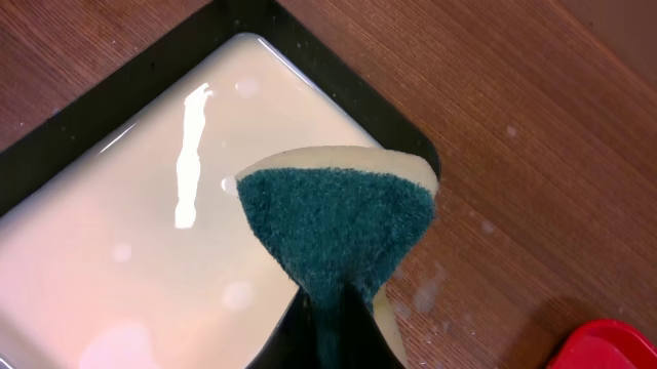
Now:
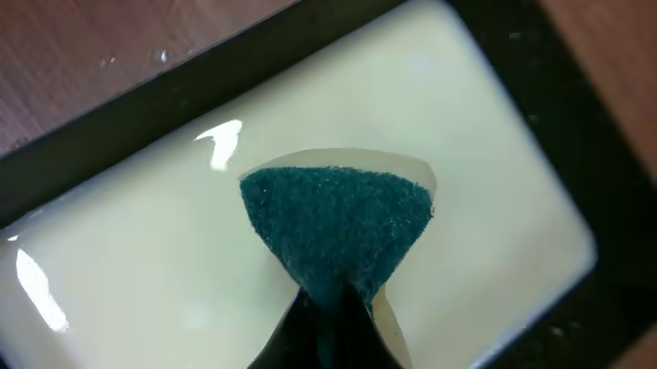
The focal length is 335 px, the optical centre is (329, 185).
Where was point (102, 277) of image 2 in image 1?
[38, 274]
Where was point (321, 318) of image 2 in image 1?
on the gripper
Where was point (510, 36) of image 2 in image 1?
[299, 46]
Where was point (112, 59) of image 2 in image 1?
[20, 123]
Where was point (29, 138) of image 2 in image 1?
out of view
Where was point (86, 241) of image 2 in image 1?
[21, 251]
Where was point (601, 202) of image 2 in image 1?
[392, 140]
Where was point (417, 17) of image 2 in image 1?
[242, 48]
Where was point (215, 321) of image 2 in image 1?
[131, 286]
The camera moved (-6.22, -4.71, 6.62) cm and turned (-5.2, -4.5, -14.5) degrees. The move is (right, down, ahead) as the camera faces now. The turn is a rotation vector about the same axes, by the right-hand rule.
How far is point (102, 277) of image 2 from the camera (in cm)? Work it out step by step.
Match in image 1: (38, 274)
Lens distortion: small
Corrected for the turn = (38, 274) rotated by (5.2, 4.5, 14.5) degrees = (75, 171)
Parallax in y = 171 - 277 = -106 px
Pixels from centre = 171 - 185 = -14 px
Depth = (focal length * move down - pixels from centre * move ahead) / parallax = (335 * (-4.71) - (-14) * 6.62) / (-106) = (-1577.85 - (-92.68)) / (-106) = -1485.17 / (-106) = 14.0 cm
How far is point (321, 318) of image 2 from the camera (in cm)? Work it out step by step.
Match in image 1: it moves with the camera, so can't triangulate
Depth by eye ≈ 7.9 cm
